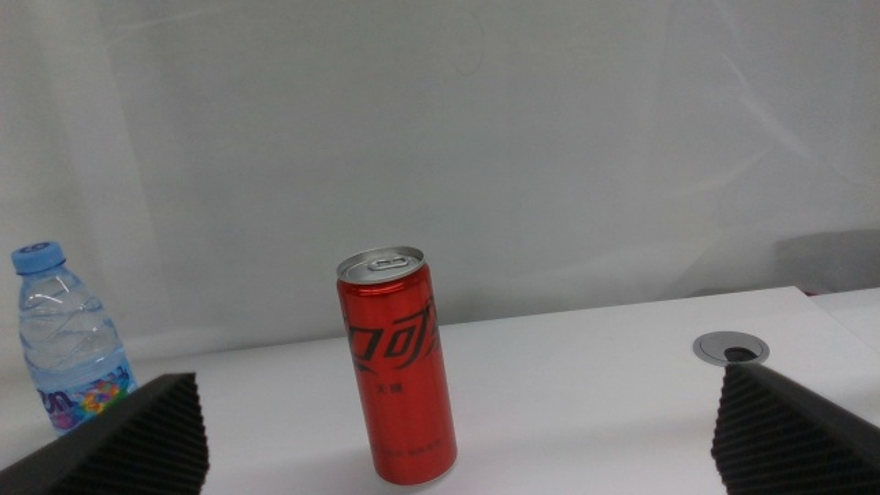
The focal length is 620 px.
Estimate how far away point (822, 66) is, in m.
0.574
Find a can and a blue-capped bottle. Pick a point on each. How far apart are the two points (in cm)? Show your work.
Can: pixel (399, 363), depth ≈ 35.9 cm
Blue-capped bottle: pixel (66, 344), depth ≈ 45.2 cm
Difference across the image ≈ 24.6 cm
Depth difference = 45.2 - 35.9 = 9.3 cm
Total distance = √(difference across the image² + depth difference²) = √(24.6² + 9.3²) = 26.3 cm
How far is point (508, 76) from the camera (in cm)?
55.3
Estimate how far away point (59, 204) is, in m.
0.569
